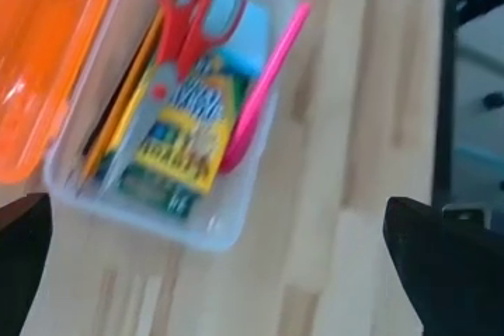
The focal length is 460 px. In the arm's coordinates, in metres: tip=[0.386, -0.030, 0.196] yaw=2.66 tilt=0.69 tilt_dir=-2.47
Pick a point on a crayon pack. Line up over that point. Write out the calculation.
Crayon pack: pixel (187, 141)
Going straight down, the gripper lands at: (101, 249)
Offset right in the image ≈ 0.049 m
Offset up in the image ≈ 0.071 m
Image right, in the arm's axes = (cos(yaw), sin(yaw)) = (cos(2.66), sin(2.66)) = (-0.886, 0.463)
Image up, in the arm's axes = (-sin(yaw), cos(yaw)) = (-0.463, -0.886)
Move = offset right × image right + offset up × image up = 0.049 × (-0.886, 0.463) + 0.071 × (-0.463, -0.886) = (-0.076, -0.040) m
New position = tip + move = (0.386, -0.030) + (-0.076, -0.040) = (0.310, -0.070) m
Distance to move = √((-0.076)² + (-0.040)²) = 0.086 m
Lined up already (within 0.02 m)? 0.086 ≥ 0.02, so no
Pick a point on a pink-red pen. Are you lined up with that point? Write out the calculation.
Pink-red pen: pixel (264, 79)
Going straight down, the gripper lands at: (101, 249)
Offset right in the image ≈ 0.105 m
Offset up in the image ≈ 0.119 m
Image right, in the arm's axes = (cos(yaw), sin(yaw)) = (cos(2.66), sin(2.66)) = (-0.886, 0.463)
Image up, in the arm's axes = (-sin(yaw), cos(yaw)) = (-0.463, -0.886)
Move = offset right × image right + offset up × image up = 0.105 × (-0.886, 0.463) + 0.119 × (-0.463, -0.886) = (-0.148, -0.057) m
New position = tip + move = (0.386, -0.030) + (-0.148, -0.057) = (0.238, -0.087) m
Distance to move = √((-0.148)² + (-0.057)²) = 0.159 m
Lined up (within 0.02 m)? 0.159 ≥ 0.02, so no
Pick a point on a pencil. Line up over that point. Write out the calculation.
Pencil: pixel (117, 104)
Going straight down, the gripper lands at: (101, 249)
Offset right in the image ≈ 0.003 m
Offset up in the image ≈ 0.095 m
Image right, in the arm's axes = (cos(yaw), sin(yaw)) = (cos(2.66), sin(2.66)) = (-0.886, 0.463)
Image up, in the arm's axes = (-sin(yaw), cos(yaw)) = (-0.463, -0.886)
Move = offset right × image right + offset up × image up = 0.003 × (-0.886, 0.463) + 0.095 × (-0.463, -0.886) = (-0.047, -0.083) m
New position = tip + move = (0.386, -0.030) + (-0.047, -0.083) = (0.339, -0.113) m
Distance to move = √((-0.047)² + (-0.083)²) = 0.095 m
Lined up already (within 0.02 m)? 0.095 ≥ 0.02, so no
